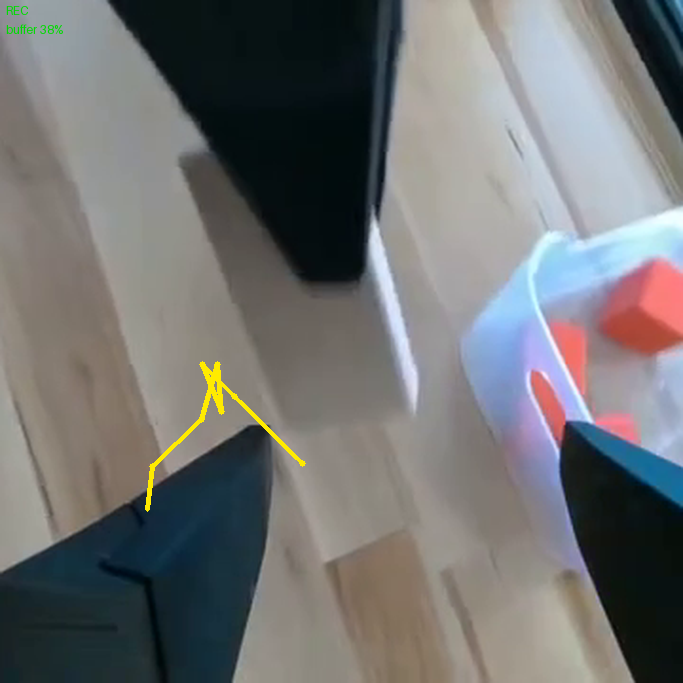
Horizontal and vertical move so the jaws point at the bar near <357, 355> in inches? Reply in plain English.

To aim the arm at the bar near <357, 355>, jog it 0.5 inches to the left and 0.2 inches up.

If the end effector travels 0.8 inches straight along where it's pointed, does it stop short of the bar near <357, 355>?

yes

